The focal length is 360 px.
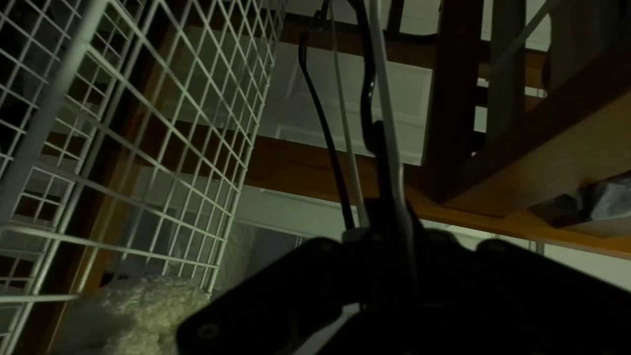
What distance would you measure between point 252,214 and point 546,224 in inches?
42.14

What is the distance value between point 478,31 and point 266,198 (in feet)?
3.296

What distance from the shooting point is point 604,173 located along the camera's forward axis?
1.088ft

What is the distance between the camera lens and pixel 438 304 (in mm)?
97

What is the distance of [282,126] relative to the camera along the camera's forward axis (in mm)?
1308

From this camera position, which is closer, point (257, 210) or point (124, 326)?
point (124, 326)

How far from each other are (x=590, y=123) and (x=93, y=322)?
33.2cm

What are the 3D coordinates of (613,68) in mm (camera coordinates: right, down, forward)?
(186, -69, 227)

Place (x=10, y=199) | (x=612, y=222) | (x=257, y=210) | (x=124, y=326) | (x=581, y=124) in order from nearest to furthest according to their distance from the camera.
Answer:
(x=10, y=199) → (x=124, y=326) → (x=581, y=124) → (x=612, y=222) → (x=257, y=210)

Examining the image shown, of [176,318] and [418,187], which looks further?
[418,187]

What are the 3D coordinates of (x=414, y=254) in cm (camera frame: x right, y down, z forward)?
(3.3, 2.5, 12.2)

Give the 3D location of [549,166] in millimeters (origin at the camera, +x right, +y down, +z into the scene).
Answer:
(217, -12, 340)

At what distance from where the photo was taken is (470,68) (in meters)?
0.610

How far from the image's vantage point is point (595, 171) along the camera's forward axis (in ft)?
1.087

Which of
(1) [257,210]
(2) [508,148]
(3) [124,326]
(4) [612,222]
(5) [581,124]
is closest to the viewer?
(3) [124,326]

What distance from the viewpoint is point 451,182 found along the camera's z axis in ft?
1.722

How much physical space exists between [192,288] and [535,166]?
12.75 inches

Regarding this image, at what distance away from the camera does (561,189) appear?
1.269 ft

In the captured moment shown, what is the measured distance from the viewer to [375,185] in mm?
548

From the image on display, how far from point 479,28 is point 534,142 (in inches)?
15.60

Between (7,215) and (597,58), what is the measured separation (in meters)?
0.336

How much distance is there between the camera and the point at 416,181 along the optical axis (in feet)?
1.835

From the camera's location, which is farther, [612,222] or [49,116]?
[612,222]
